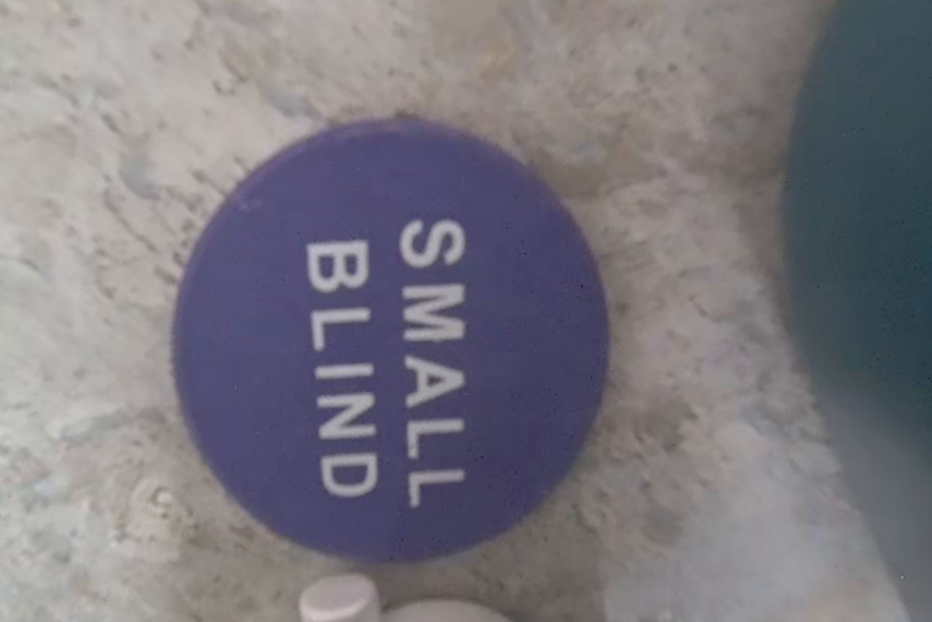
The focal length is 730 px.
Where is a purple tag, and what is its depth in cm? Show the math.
Location: (389, 308)
Opposite edges: (390, 120), (390, 560)
Size in pixels = 560 - 120 = 440 px
True size ≈ 4.6 cm
Depth = focal length × true size / size in pixels = 730 × 4.6 / 440 = 7.6 cm
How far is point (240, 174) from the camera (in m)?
0.074
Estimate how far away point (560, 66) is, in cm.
7.4
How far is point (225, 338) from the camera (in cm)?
7.6
